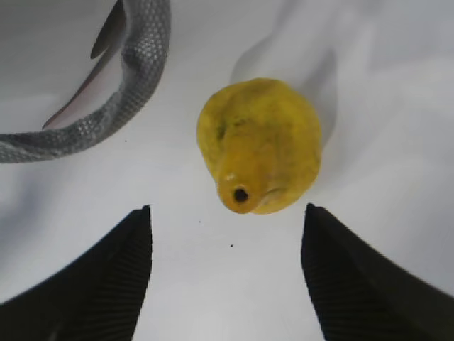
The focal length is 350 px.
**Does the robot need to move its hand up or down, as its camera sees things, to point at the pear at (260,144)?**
up

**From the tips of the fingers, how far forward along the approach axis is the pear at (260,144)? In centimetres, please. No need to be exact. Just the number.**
5

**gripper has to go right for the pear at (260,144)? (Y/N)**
Y

